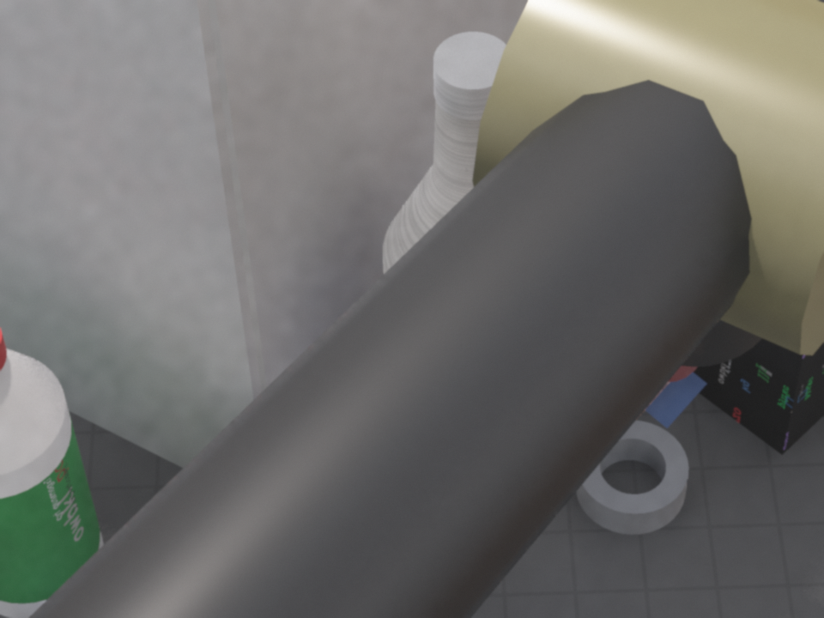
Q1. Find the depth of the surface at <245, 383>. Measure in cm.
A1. about 96.1 cm

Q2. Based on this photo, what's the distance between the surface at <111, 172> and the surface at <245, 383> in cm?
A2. about 12.6 cm

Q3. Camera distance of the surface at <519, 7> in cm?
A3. about 106.2 cm

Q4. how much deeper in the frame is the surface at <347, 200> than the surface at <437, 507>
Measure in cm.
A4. about 46.2 cm

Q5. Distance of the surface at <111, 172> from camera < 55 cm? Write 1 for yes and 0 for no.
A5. 0

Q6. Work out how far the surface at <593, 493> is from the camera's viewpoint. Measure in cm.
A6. about 102.3 cm

